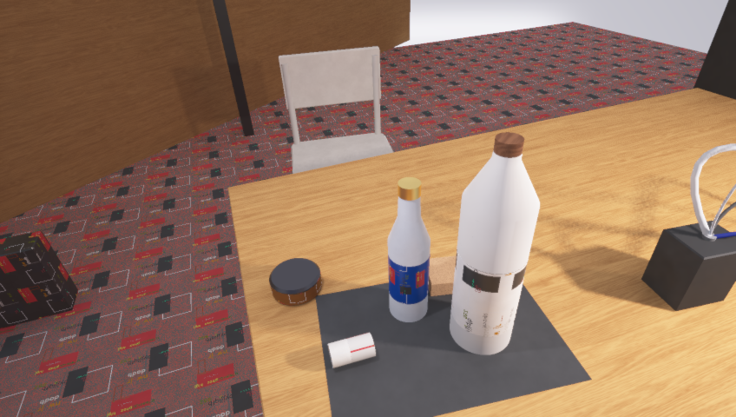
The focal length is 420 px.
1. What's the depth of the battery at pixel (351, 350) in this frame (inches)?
22.4 inches, roughly.
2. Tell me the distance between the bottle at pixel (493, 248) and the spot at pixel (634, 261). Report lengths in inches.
Just about 16.0 inches.
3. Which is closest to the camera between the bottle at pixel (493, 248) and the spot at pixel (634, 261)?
Pretty sure it's the bottle at pixel (493, 248).
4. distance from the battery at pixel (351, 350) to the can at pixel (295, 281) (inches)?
Just about 6.3 inches.
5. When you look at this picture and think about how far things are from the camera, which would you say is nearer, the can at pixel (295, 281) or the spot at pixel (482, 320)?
Should be the spot at pixel (482, 320).
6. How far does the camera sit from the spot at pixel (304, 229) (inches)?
Estimated at 33.3 inches.
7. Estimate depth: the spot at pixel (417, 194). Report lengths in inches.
Maybe 20.8 inches.
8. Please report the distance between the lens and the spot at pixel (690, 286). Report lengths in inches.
It's roughly 23.6 inches from the lens.
